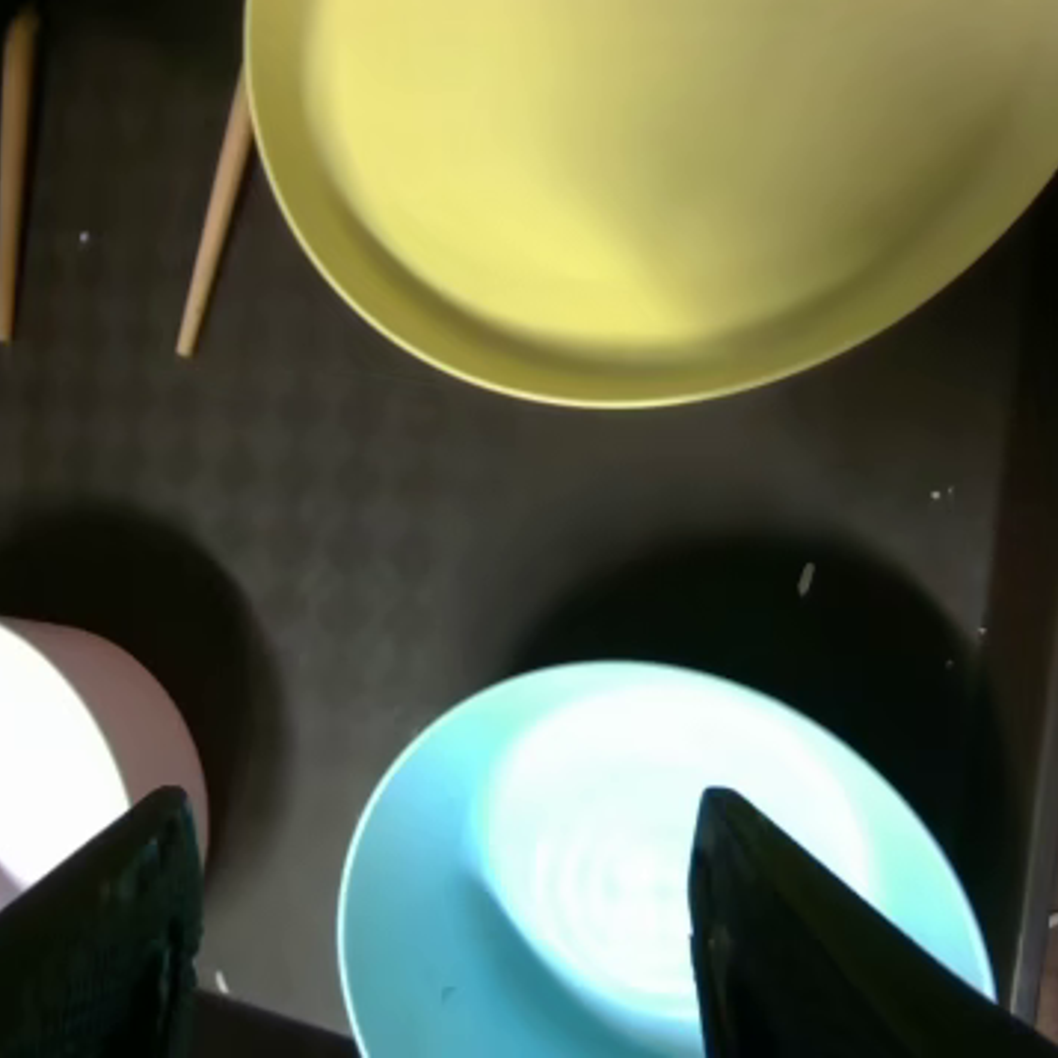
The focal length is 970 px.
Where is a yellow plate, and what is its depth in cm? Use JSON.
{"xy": [635, 194], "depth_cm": 21.6}
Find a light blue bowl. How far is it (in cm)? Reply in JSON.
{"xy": [472, 982], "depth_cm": 21.8}
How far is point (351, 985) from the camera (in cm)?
19.6
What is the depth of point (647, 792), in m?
0.22
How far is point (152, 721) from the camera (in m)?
0.24
